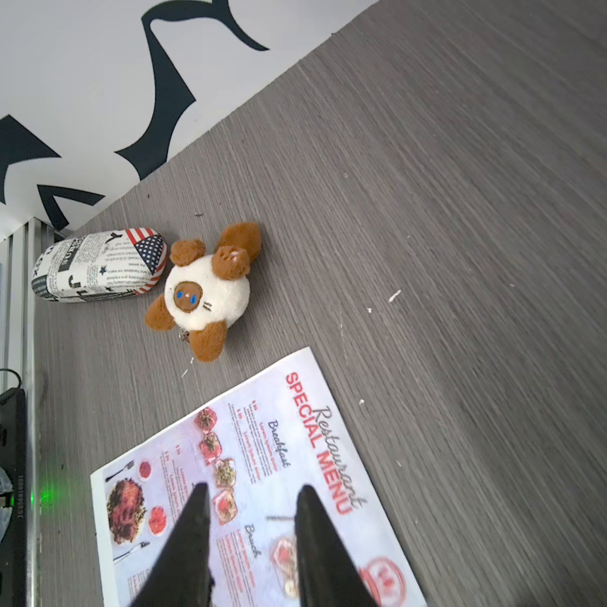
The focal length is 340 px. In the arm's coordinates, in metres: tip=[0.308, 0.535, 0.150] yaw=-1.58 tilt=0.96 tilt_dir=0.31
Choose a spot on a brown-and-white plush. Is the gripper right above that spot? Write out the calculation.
Brown-and-white plush: pixel (203, 302)
Going straight down, the gripper lands at: (351, 485)
Gap right in the picture ≈ -0.086 m
Gap up in the picture ≈ 0.108 m
Picture right, in the arm's axes = (cos(yaw), sin(yaw)) = (cos(-1.58), sin(-1.58)) = (-0.009, -1.000)
Picture up, in the arm's axes = (-sin(yaw), cos(yaw)) = (1.000, -0.009)
Move = gap right × picture right + gap up × picture up = -0.086 × (-0.009, -1.000) + 0.108 × (1.000, -0.009) = (0.109, 0.085) m
New position = tip + move = (0.308, 0.535) + (0.109, 0.085) = (0.417, 0.620) m
Length of the move = √(0.109² + 0.085²) = 0.138 m
Lined up (within 0.02 m)? 0.138 ≥ 0.02, so no
